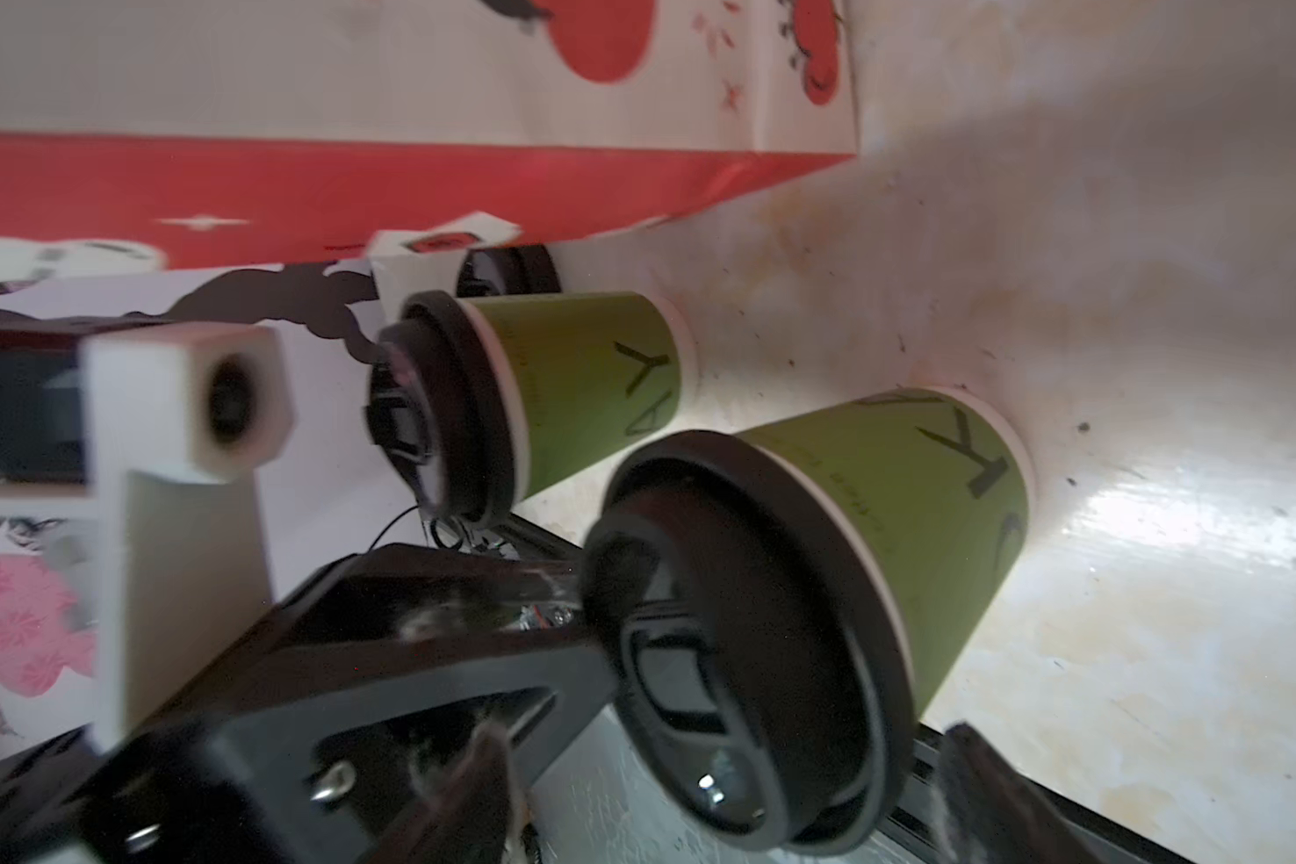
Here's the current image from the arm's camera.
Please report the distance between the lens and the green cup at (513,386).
20.9 cm

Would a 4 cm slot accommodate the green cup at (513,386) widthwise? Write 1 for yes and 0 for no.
0

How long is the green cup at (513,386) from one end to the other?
12.8 cm

